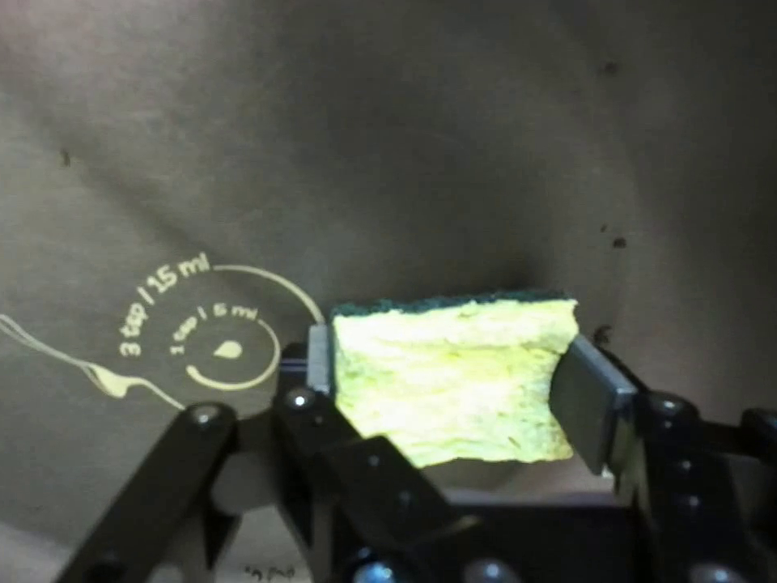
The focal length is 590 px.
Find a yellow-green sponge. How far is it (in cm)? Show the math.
Location: (448, 376)
Endpoints: (453, 301), (461, 459)
Size in the image = √((461 − 453)² + (459 − 301)²) = 158 px
Real size ≈ 4.4 cm
Depth = focal length × real size ÷ size in the image = 590 × 4.4 ÷ 158 = 16.4 cm
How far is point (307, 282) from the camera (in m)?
0.160
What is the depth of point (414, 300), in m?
0.163
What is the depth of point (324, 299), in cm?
16.3
